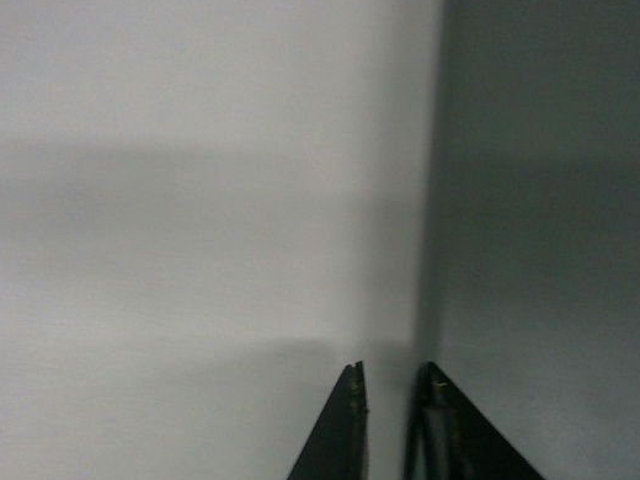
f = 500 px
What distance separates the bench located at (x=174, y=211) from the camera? roughly 4.5 inches
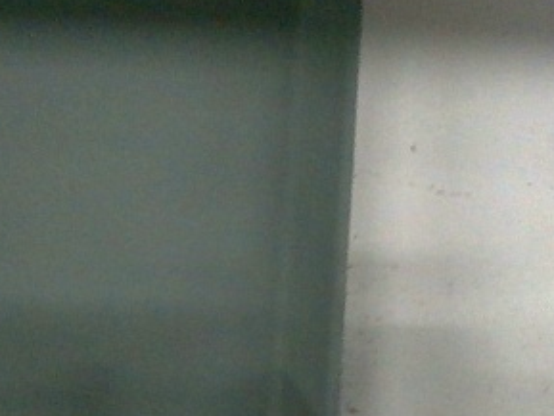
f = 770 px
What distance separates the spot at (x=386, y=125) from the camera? roughly 5.4 inches
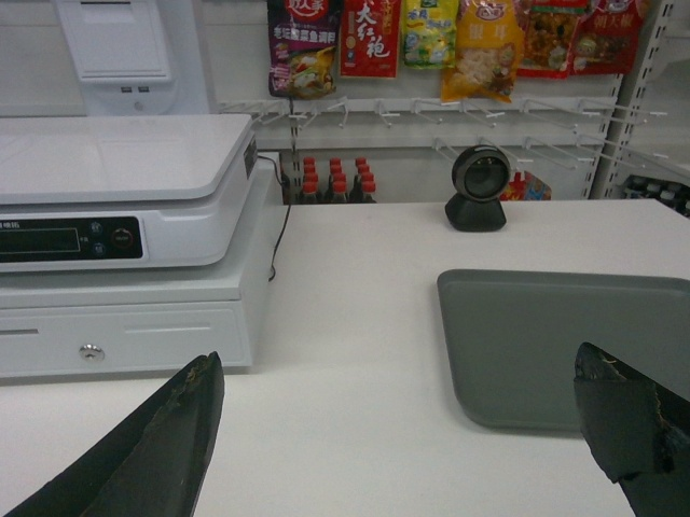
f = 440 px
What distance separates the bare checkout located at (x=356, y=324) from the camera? roughly 19.7 inches
